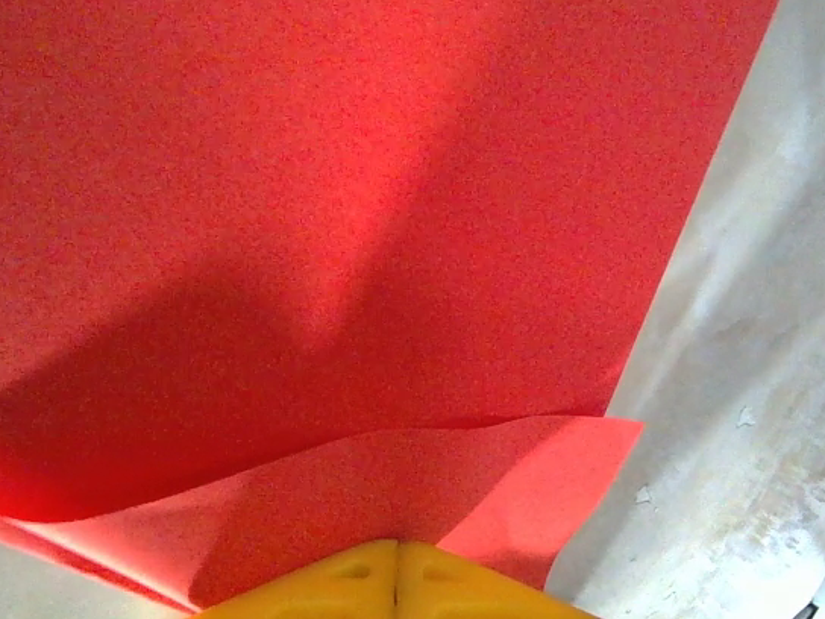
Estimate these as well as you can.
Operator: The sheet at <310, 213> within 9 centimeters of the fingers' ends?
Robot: Yep.
